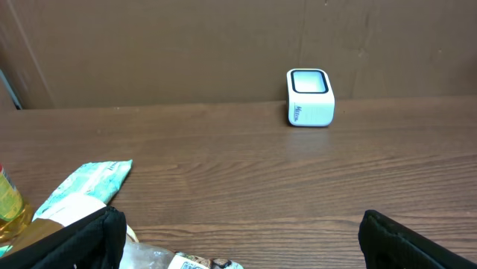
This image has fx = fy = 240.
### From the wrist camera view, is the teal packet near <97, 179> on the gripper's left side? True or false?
True.

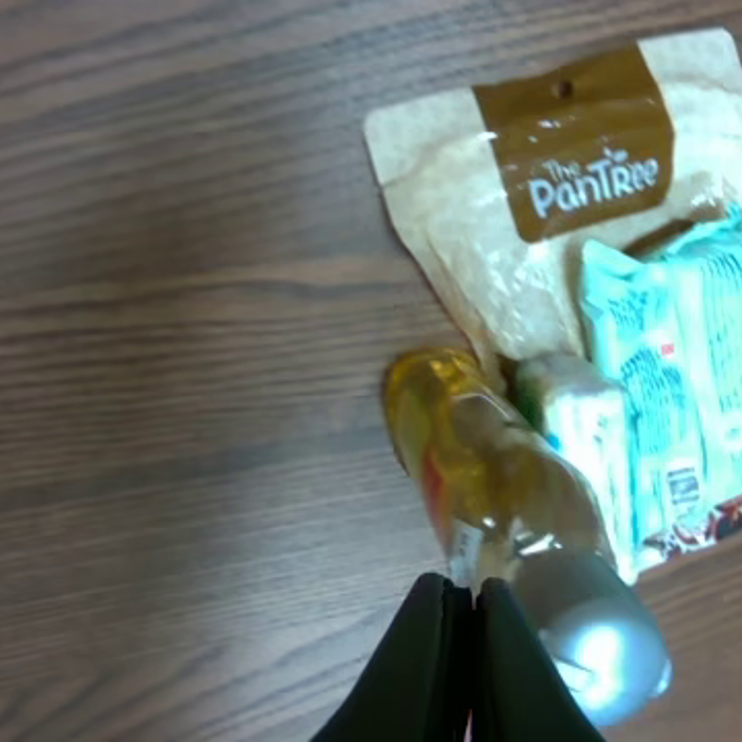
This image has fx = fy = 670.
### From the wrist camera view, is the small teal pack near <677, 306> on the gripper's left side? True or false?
False.

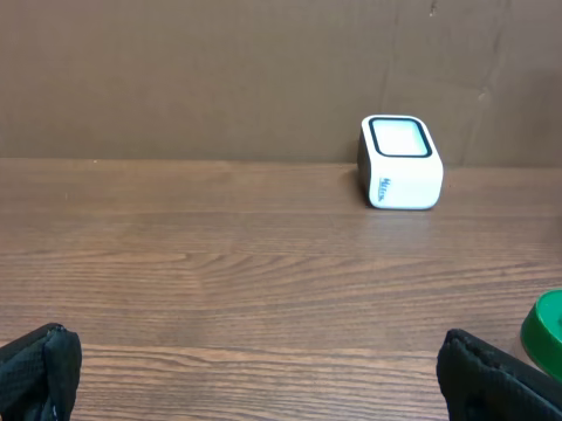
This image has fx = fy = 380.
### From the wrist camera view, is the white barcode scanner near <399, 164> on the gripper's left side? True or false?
False.

